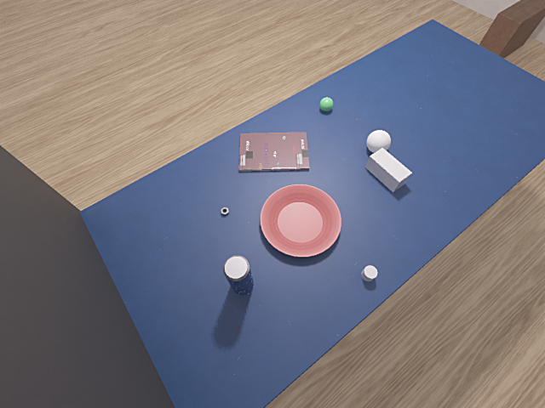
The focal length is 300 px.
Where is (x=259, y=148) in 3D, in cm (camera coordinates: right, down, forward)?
(-4.0, -16.8, 90.5)

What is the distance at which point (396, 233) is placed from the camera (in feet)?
2.544

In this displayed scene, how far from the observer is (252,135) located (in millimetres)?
930

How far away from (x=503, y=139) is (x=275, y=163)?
27.71 inches

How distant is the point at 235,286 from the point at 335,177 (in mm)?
429

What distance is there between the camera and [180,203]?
0.828 m

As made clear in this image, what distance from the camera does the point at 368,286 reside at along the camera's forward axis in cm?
71.0

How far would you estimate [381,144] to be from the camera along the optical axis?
0.850 metres

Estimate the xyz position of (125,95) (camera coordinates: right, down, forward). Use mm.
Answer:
(-1050, -776, 2152)

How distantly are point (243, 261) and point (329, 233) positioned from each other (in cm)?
25.9

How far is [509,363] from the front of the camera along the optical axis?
130.1 centimetres

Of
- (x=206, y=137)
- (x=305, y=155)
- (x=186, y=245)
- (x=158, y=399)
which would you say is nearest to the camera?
(x=158, y=399)

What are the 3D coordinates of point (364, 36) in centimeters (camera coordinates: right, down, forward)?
(74.6, -137.0, 245.2)

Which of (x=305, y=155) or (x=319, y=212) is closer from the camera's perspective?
(x=319, y=212)

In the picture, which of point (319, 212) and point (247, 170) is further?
point (247, 170)

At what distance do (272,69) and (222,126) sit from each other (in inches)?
26.01

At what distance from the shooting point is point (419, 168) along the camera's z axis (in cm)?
87.3

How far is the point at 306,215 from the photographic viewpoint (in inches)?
31.48

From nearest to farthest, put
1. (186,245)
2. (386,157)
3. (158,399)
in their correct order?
(158,399), (186,245), (386,157)

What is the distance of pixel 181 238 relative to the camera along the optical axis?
2.550 feet

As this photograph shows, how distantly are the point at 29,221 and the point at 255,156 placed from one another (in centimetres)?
55.0

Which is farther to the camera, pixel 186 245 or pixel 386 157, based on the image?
pixel 386 157

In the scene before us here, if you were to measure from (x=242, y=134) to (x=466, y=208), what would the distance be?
0.666 metres
